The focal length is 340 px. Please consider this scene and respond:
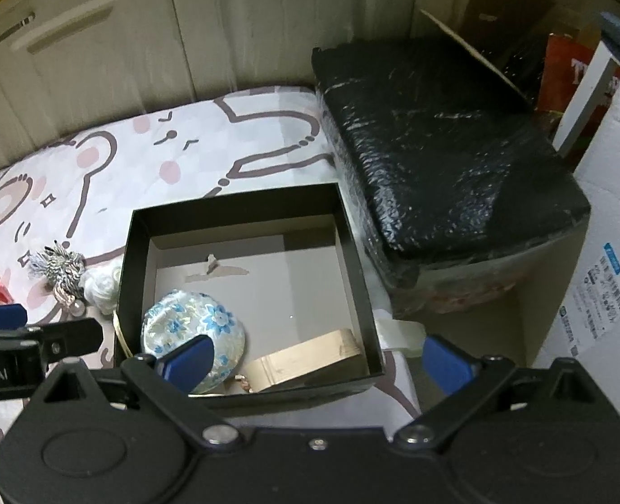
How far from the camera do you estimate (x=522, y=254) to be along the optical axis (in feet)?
0.91

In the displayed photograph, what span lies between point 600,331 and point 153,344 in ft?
1.37

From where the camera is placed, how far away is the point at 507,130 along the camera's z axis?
0.31 metres

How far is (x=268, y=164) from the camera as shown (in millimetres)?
401

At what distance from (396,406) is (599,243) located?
0.26 m

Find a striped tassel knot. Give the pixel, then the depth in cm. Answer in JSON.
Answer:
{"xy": [59, 269], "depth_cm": 29.1}

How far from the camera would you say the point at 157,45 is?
0.39m

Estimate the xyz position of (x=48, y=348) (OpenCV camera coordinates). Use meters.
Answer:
(-0.114, 0.041, 0.107)

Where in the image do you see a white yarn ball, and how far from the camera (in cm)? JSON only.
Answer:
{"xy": [101, 287], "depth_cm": 26.4}

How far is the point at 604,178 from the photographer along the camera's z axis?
23.3 centimetres

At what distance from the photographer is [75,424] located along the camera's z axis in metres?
0.05

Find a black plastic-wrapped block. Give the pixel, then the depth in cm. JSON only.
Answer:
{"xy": [441, 145], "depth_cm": 29.9}

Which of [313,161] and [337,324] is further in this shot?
[313,161]

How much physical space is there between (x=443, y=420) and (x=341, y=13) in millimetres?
508

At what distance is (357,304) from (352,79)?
0.27 m

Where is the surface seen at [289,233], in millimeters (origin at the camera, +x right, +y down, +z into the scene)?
(-21, -19, 345)

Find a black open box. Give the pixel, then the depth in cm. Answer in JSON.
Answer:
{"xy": [356, 269], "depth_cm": 26.5}

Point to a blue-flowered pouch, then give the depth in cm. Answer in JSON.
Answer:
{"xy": [197, 321], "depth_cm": 27.1}

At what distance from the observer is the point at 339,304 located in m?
0.31

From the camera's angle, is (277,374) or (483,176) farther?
(483,176)

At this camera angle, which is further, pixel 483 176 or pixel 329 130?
pixel 329 130

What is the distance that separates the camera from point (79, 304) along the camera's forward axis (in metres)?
0.29
